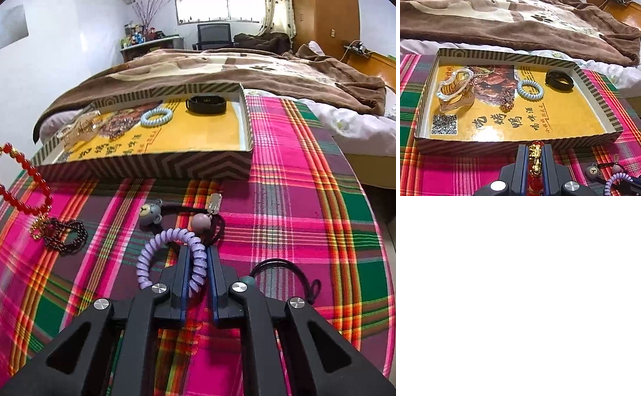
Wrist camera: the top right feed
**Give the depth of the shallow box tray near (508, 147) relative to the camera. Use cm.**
23 cm

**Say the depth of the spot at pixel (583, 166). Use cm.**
25 cm

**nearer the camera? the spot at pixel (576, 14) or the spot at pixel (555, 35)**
the spot at pixel (555, 35)

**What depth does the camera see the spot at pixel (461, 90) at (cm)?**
27 cm

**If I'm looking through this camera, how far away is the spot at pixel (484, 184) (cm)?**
20 cm

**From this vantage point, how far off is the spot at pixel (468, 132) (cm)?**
25 cm

